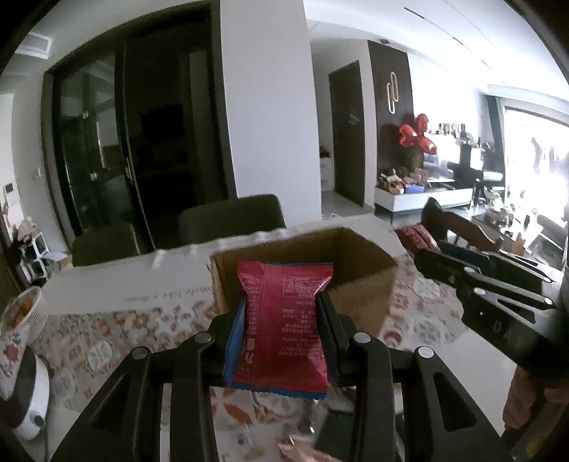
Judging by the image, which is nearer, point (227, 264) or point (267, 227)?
point (227, 264)

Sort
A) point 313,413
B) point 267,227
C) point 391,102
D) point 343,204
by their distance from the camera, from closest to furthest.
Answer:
point 313,413 < point 267,227 < point 391,102 < point 343,204

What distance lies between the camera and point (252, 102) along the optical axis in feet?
3.800

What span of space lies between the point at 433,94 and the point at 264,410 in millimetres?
3682

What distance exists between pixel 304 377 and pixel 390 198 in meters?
2.503

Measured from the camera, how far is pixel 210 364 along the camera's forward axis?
63 millimetres

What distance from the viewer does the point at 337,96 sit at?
2779 millimetres

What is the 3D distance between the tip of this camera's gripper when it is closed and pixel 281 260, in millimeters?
227

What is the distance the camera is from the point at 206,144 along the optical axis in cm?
134.1

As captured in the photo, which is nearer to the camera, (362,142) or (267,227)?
(267,227)

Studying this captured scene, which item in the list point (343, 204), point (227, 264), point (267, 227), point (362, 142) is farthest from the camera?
point (343, 204)

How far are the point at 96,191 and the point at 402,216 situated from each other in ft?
10.036

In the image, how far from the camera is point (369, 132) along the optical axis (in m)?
2.334

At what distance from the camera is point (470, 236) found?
517mm

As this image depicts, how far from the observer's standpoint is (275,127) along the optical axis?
1.270 meters

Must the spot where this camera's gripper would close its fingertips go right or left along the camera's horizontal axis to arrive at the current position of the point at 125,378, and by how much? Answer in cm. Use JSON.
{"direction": "left", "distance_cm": 5.2}

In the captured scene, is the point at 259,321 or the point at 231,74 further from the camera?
the point at 231,74

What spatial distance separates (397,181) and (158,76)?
8.190 feet

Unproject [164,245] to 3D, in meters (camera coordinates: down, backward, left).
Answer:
(0.034, -1.569, 0.934)

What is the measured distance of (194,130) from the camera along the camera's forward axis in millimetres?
1303

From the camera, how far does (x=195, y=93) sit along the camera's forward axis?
1176mm

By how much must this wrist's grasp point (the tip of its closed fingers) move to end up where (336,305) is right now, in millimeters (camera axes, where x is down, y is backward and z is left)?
(39, -106, -63)

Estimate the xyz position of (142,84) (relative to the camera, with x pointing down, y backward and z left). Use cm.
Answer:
(-110.0, -99.4, 97.4)

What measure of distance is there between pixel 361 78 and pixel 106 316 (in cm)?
314.1

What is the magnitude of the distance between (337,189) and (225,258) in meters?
3.543

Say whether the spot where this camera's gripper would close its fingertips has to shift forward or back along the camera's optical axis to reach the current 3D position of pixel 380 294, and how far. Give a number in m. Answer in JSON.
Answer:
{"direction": "forward", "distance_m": 0.127}

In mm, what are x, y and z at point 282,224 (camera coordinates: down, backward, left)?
(-60, -770, -1)
